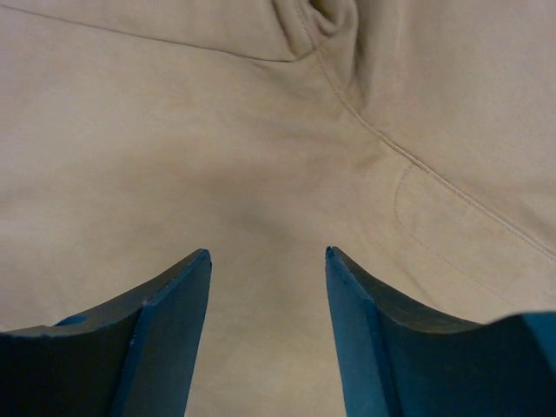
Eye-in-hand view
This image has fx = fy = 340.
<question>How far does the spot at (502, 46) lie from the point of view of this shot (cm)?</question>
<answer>18.1 cm.</answer>
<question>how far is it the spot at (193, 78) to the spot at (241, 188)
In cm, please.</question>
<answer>7.1 cm.</answer>
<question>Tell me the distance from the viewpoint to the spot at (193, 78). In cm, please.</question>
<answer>20.3 cm.</answer>
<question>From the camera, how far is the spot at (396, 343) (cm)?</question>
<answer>6.0 cm.</answer>
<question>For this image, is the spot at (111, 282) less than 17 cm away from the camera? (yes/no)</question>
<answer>No.</answer>
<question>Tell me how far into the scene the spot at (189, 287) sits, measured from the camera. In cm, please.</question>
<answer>11.5 cm.</answer>
